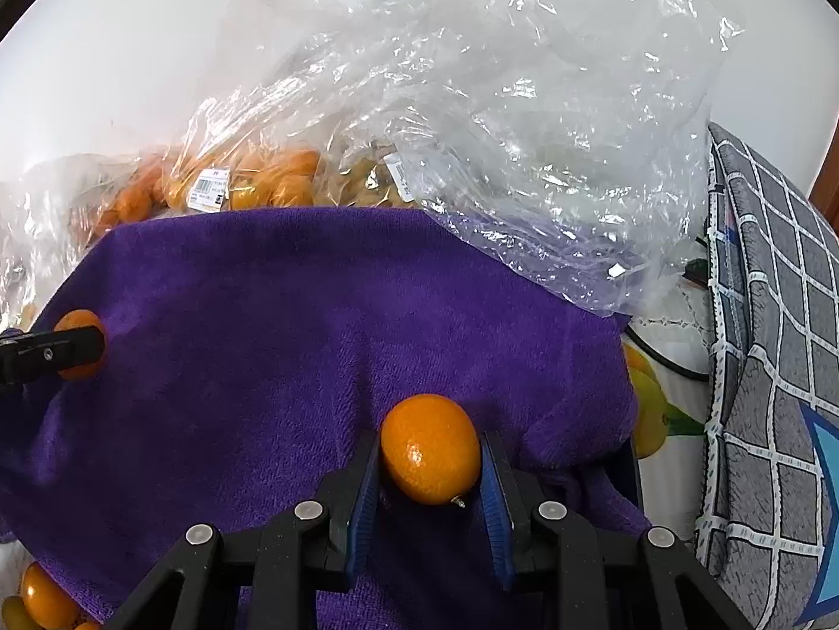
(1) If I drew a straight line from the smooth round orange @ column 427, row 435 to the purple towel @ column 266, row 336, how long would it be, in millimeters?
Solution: 105 millimeters
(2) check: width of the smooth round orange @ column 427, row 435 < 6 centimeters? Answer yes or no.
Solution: Yes
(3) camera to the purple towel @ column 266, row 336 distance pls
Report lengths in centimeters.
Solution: 16.6 centimeters
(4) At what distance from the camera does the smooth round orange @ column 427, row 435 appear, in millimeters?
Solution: 105 millimeters
